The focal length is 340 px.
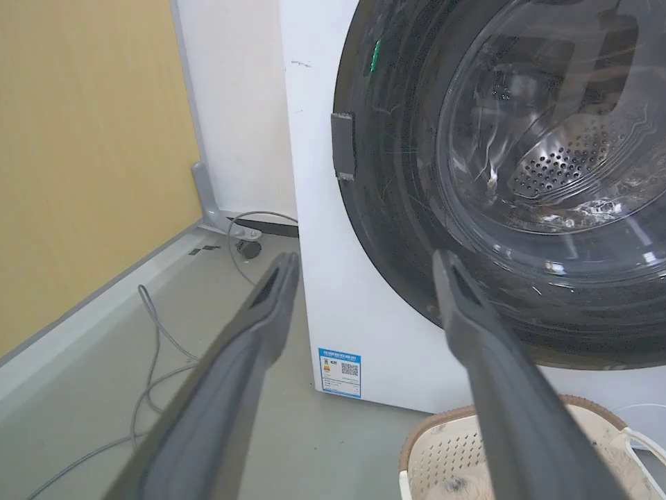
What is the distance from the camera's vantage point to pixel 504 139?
337mm

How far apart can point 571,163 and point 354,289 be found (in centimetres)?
29.3

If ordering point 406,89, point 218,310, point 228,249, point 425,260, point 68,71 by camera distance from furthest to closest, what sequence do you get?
1. point 228,249
2. point 218,310
3. point 68,71
4. point 425,260
5. point 406,89

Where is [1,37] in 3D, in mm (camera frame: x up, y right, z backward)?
(336, -526, -550)

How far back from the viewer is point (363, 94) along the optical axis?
0.286 metres

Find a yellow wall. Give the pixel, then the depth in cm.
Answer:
(57,173), 68.5 cm

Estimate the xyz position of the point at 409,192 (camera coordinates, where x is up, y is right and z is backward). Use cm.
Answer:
(5.9, 7.8, -34.1)

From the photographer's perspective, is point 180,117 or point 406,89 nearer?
point 406,89

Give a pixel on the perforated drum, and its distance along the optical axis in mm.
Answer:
(556, 167), 342 mm

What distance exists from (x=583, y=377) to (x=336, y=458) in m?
0.379

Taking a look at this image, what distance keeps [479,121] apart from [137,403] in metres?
0.726

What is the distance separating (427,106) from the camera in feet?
0.995

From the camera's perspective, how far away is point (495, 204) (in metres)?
0.371

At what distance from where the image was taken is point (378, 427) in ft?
1.857

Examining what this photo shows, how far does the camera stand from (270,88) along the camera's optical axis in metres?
0.881

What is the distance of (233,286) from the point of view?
93.7 cm

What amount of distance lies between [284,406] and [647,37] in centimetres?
69.3

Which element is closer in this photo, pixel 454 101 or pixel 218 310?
pixel 454 101

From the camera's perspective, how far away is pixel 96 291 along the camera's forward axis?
81.3 cm
